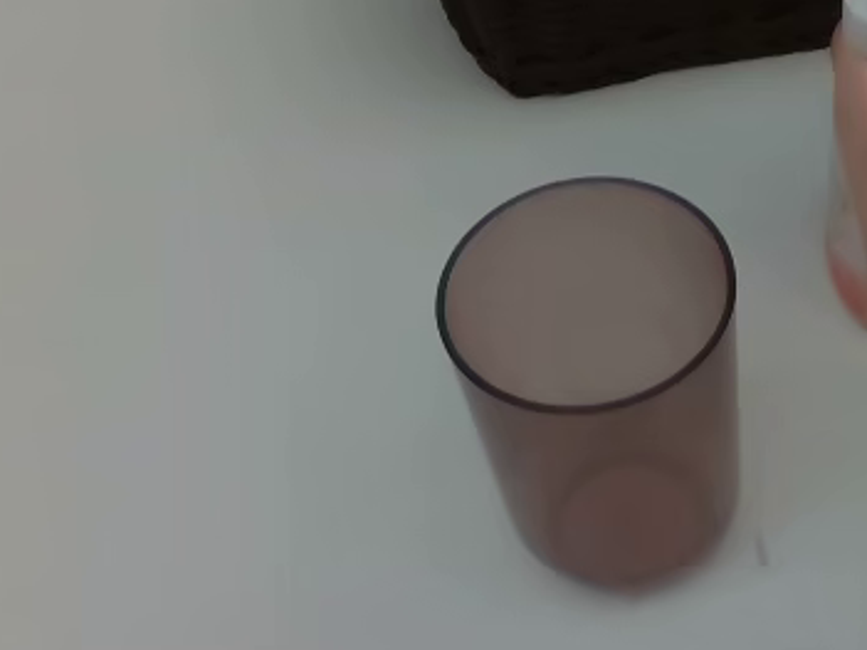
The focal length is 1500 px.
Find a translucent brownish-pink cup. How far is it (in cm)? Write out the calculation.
Pixel: (589, 295)
Opposite edges: (464, 386), (735, 382)
Apparent size = sqrt((735 - 464)^2 + (386 - 382)^2) = 271 px
Actual size: about 6.4 cm
Distance from the camera = focal length * actual size / apparent size = 1500 * 6.4 / 271 = 35.4 cm
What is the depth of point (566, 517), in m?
0.365
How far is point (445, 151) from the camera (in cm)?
50.5
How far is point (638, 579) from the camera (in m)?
0.393
